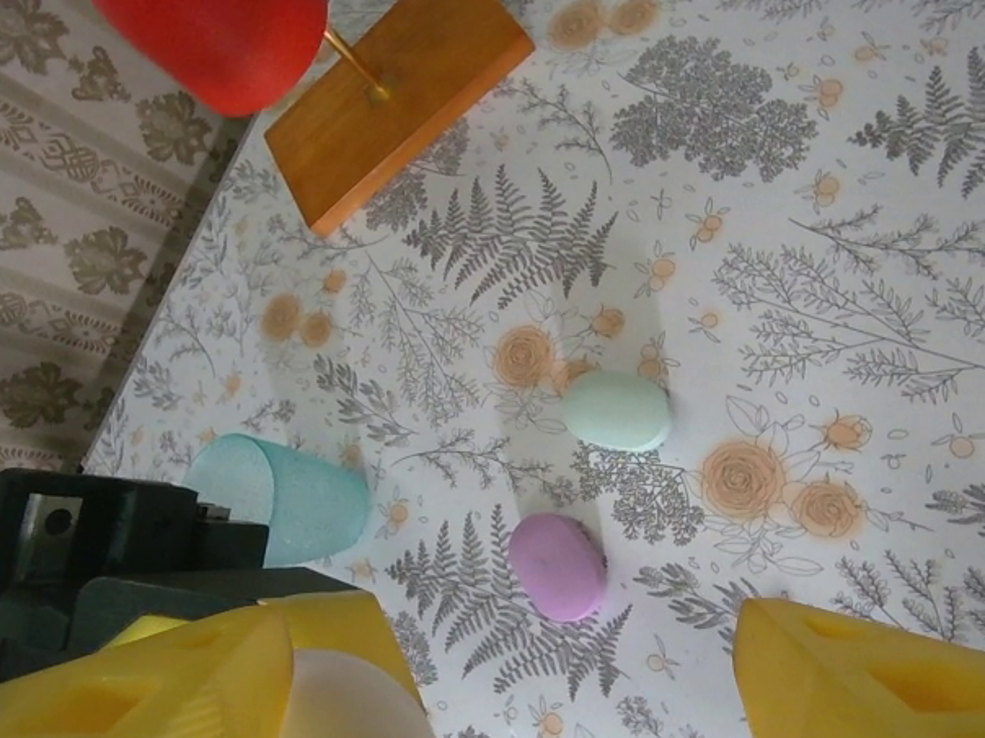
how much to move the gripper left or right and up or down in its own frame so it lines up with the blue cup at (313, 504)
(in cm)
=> Left by 10.8 cm / down by 14.0 cm.
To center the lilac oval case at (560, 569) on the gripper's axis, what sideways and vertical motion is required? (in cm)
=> Right by 2.9 cm / down by 15.3 cm.
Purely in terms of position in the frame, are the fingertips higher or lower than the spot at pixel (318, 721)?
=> Higher.
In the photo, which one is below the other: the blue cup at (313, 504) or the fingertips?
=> The fingertips.
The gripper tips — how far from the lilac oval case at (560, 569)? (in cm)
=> 24.7 cm.
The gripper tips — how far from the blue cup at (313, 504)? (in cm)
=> 29.2 cm.
